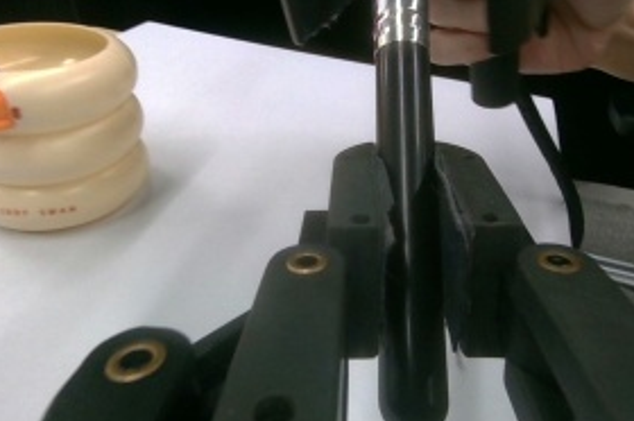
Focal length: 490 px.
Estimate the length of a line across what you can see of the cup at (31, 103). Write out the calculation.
Real size ≈ 12.8 cm
Endpoints: (20, 24), (49, 230)
Size in pixels = √((49 - 20)² + (230 - 24)²) = 208 px
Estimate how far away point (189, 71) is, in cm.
50.2
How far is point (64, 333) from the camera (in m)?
0.230
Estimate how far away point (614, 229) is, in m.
1.499
